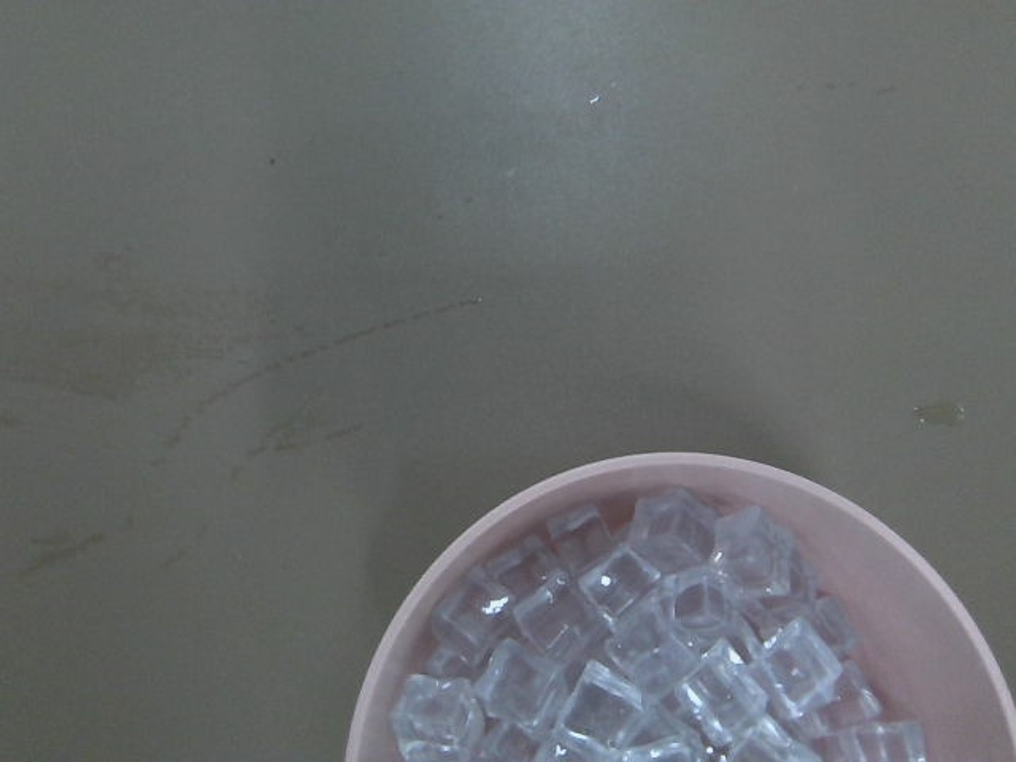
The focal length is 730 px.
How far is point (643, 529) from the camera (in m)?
0.26
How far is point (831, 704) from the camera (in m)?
0.25
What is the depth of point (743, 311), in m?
0.33
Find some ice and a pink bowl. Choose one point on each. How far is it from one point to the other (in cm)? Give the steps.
Ice: pixel (519, 689), depth ~ 25.1 cm
Pink bowl: pixel (926, 658), depth ~ 23.9 cm
Difference in the image plane ~ 13.4 cm
Depth difference = 25.1 - 23.9 = 1.2 cm
Total distance = sqrt(difference in the image plane**2 + depth difference**2) = sqrt(13.4**2 + 1.2**2) = 13.5 cm
